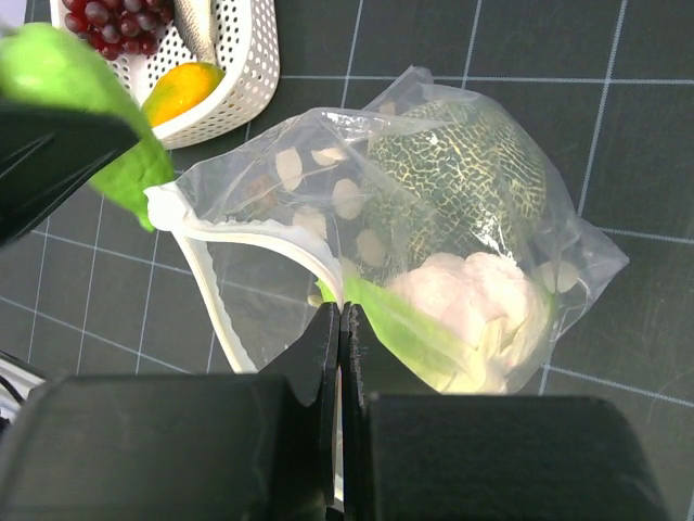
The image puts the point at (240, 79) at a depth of 14 inches.
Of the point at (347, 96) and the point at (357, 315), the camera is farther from the point at (347, 96).
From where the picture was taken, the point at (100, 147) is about 8 inches away.
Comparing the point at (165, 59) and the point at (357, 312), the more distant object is the point at (165, 59).
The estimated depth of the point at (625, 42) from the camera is 12 inches.
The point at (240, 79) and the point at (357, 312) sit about 12 inches from each other.
